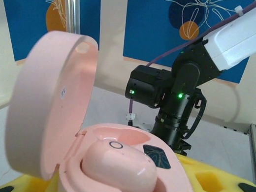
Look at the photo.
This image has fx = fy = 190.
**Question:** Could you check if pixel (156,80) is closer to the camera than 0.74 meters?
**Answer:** Yes.

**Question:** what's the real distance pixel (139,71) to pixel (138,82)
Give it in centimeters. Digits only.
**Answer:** 1.9

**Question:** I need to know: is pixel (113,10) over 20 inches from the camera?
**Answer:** Yes.

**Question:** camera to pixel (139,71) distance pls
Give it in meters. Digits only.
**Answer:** 0.358

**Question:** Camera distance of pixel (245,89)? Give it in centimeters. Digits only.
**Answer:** 62.1

